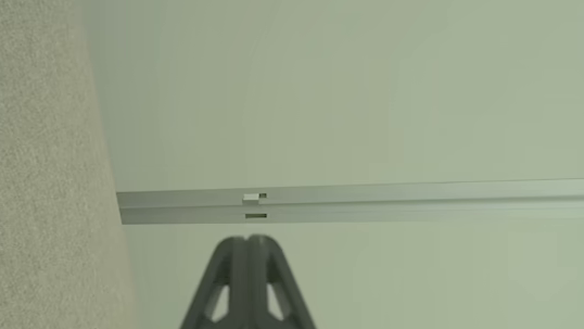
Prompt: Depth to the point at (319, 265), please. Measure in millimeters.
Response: about 900 millimeters

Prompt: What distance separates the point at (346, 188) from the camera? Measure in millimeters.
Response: about 840 millimeters

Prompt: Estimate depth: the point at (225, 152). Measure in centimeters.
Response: about 80.5 centimeters

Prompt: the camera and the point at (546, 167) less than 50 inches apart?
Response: yep

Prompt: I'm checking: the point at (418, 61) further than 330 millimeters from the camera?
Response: yep

